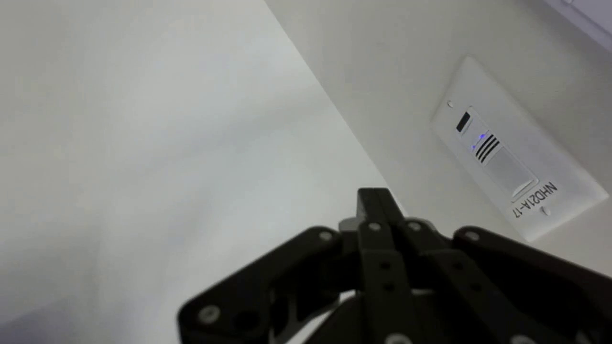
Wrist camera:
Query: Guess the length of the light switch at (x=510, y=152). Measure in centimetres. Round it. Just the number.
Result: 12
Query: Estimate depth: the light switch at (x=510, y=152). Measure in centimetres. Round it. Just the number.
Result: 23
